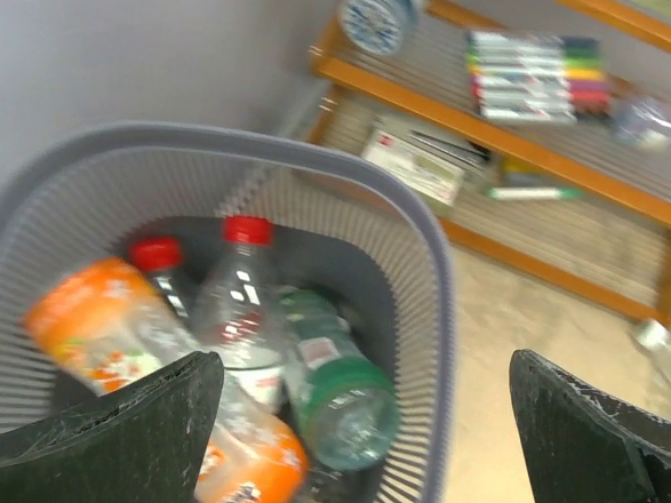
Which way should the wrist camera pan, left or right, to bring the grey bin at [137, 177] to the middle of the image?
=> left
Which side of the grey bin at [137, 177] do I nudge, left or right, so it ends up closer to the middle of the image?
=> left
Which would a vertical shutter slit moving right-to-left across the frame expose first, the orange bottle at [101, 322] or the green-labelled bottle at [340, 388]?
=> the green-labelled bottle
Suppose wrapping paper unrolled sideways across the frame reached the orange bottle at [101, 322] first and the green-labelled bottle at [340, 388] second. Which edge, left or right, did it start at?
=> left
